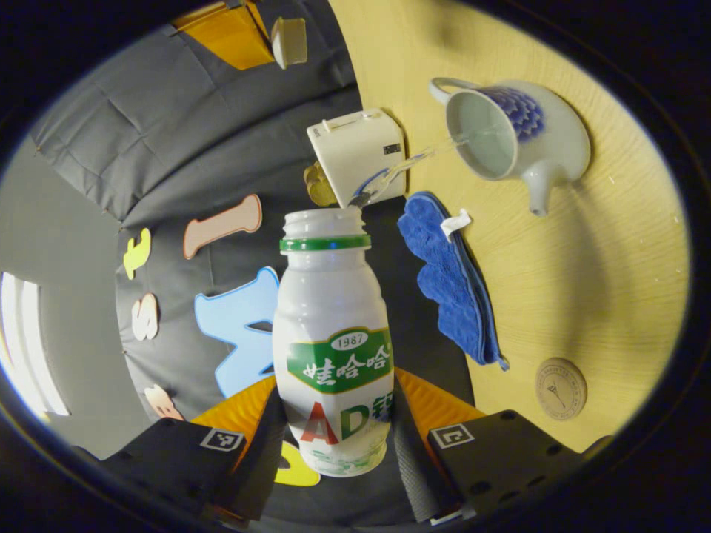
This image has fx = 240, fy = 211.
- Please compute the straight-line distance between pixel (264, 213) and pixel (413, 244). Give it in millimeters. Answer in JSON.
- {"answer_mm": 453}
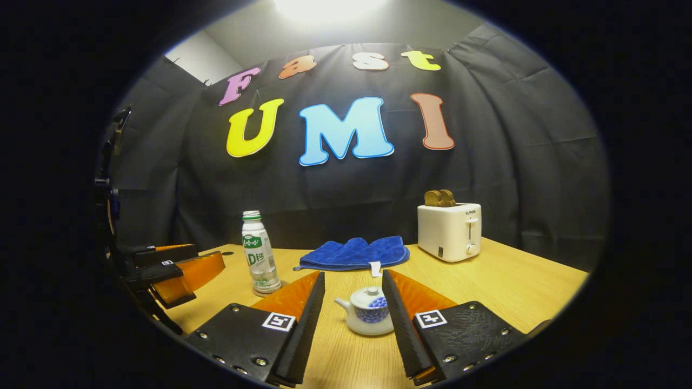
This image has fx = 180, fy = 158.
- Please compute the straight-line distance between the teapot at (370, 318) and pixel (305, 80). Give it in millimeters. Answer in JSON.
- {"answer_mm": 929}
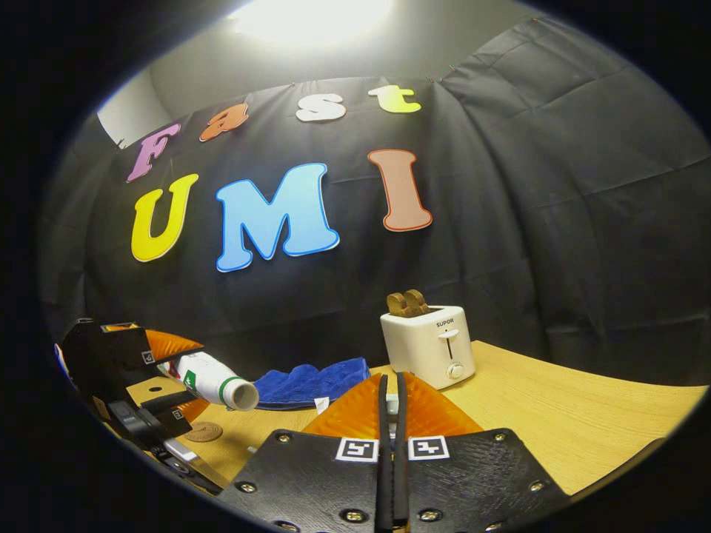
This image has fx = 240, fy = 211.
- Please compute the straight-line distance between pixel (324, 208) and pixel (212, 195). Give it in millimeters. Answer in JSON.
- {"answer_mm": 343}
